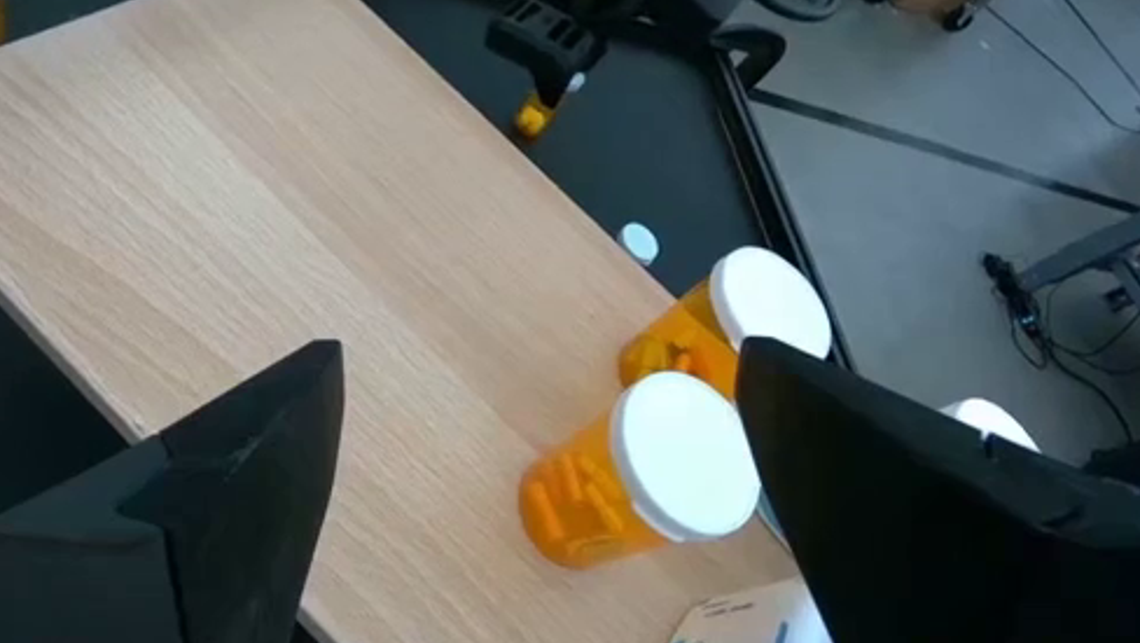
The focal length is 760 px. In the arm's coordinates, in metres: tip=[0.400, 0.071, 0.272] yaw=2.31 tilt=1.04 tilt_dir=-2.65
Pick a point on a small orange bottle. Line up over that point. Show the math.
Small orange bottle: at (645, 487)
Spot straight below the gripper: (315, 568)
Gap right in the image ≈ 0.068 m
Gap up in the image ≈ 0.012 m
Image right, in the arm's axes = (cos(yaw), sin(yaw)) = (cos(2.31), sin(2.31)) = (-0.674, 0.739)
Image up, in the arm's axes = (-sin(yaw), cos(yaw)) = (-0.739, -0.674)
Move = gap right * image right + gap up * image up = 0.068 * (-0.674, 0.739) + 0.012 * (-0.739, -0.674) = (-0.055, 0.042) m
Goal = tip + move = (0.400, 0.071) + (-0.055, 0.042) = (0.345, 0.113) m
Distance to move = sqrt((-0.055)^2 + 0.042^2) = 0.069 m
Lined up before moving (within 0.02 m)? 0.069 >= 0.02, so no
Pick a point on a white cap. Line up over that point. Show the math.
White cap: at (683, 459)
Spot straight below the gripper: (315, 568)
Gap right in the image ≈ 0.080 m
Gap up in the image ≈ 0.021 m
Image right, in the arm's axes = (cos(yaw), sin(yaw)) = (cos(2.31), sin(2.31)) = (-0.674, 0.739)
Image up, in the arm's axes = (-sin(yaw), cos(yaw)) = (-0.739, -0.674)
Move = gap right * image right + gap up * image up = 0.080 * (-0.674, 0.739) + 0.021 * (-0.739, -0.674) = (-0.069, 0.045) m
Goal = tip + move = (0.400, 0.071) + (-0.069, 0.045) = (0.331, 0.116) m
Distance to move = sqrt((-0.069)^2 + 0.045^2) = 0.082 m
Lined up before moving (within 0.02 m)? 0.082 >= 0.02, so no
